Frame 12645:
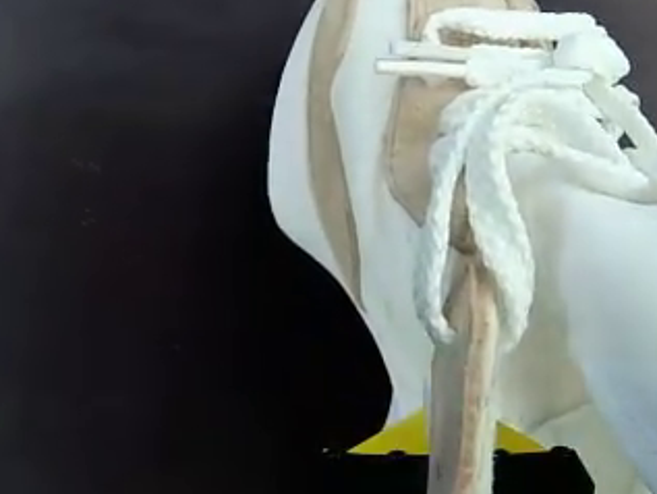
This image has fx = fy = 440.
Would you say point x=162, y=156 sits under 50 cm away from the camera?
Yes
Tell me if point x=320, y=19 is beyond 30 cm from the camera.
No
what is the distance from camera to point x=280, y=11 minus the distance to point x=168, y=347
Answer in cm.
Approximately 4.8 cm
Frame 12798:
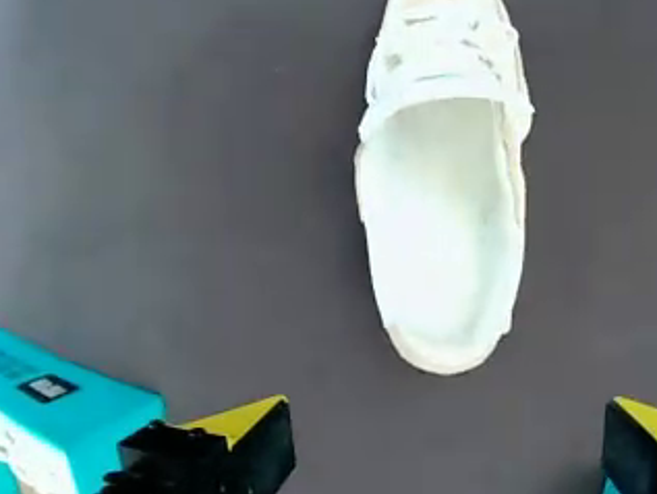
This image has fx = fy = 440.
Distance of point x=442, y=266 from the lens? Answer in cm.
Approximately 23.3 cm
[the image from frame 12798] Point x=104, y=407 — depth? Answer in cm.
Approximately 34.4 cm
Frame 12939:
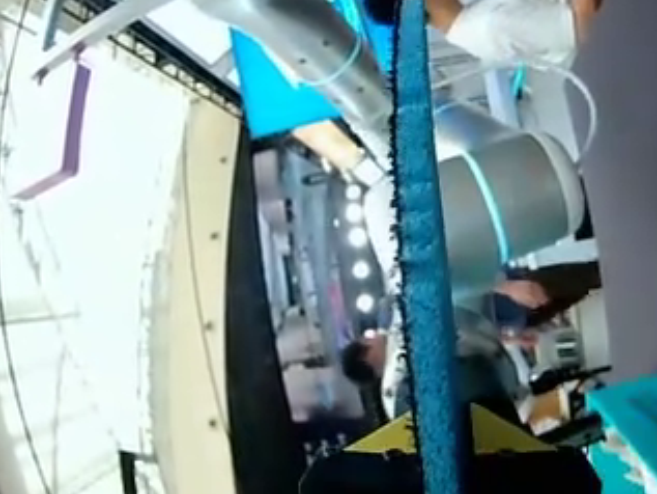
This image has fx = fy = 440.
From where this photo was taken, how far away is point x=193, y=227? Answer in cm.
Approximately 603.7 cm
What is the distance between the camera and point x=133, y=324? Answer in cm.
Approximately 555.9 cm
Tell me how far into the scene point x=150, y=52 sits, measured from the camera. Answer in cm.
Approximately 479.5 cm
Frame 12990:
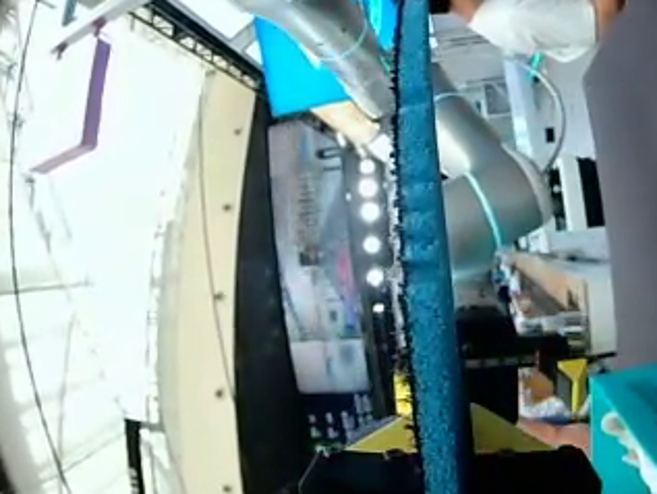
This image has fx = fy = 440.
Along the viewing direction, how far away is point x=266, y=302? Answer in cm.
Approximately 659.1 cm
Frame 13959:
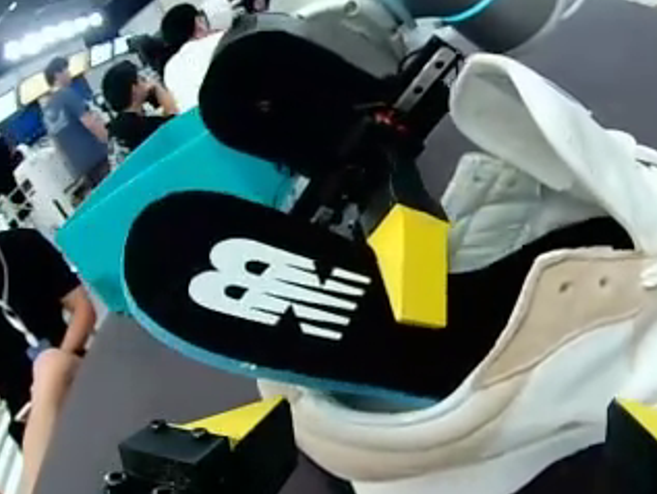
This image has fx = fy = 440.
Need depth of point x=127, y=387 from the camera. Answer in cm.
Approximately 40.9 cm
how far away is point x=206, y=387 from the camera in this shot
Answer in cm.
Approximately 34.3 cm
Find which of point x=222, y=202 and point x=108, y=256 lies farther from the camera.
Point x=108, y=256
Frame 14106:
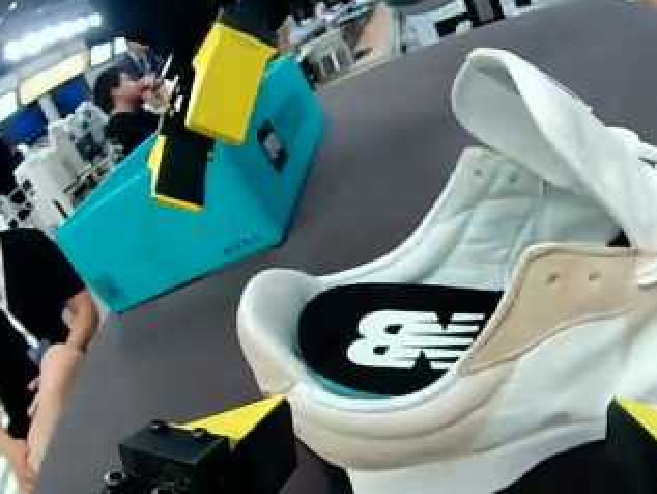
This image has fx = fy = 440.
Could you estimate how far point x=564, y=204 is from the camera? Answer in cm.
Approximately 15.8 cm
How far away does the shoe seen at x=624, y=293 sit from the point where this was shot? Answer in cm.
Approximately 11.0 cm
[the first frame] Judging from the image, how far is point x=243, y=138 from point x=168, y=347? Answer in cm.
Approximately 12.7 cm
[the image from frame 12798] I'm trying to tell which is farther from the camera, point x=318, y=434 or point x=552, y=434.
Point x=318, y=434
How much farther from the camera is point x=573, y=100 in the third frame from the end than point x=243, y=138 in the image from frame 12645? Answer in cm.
317.0 cm
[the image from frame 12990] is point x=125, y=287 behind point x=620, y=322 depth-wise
Yes
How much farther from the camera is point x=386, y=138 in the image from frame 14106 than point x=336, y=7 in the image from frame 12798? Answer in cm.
22.2 cm
